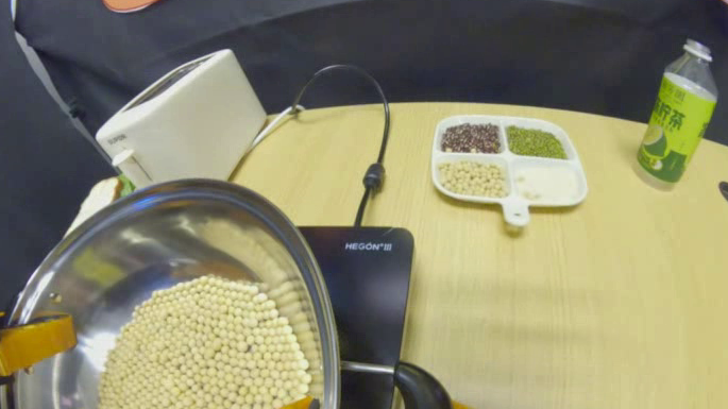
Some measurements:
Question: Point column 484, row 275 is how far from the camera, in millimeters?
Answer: 271 mm

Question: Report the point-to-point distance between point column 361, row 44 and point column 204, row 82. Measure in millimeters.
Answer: 275 mm

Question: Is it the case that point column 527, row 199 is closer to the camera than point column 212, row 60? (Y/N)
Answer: Y

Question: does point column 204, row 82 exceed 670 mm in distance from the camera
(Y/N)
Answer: N

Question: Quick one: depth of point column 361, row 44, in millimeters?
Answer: 526 mm

